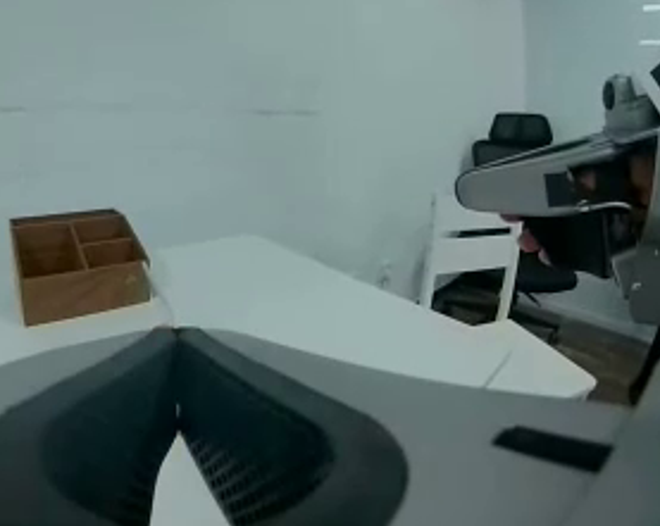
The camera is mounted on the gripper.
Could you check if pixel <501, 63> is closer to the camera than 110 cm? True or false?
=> False
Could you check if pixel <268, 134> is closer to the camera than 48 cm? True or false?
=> False
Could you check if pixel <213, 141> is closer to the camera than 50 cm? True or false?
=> False
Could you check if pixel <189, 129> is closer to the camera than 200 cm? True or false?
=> True
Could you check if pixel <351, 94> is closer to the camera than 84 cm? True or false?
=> False
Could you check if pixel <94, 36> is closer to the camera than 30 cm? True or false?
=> False
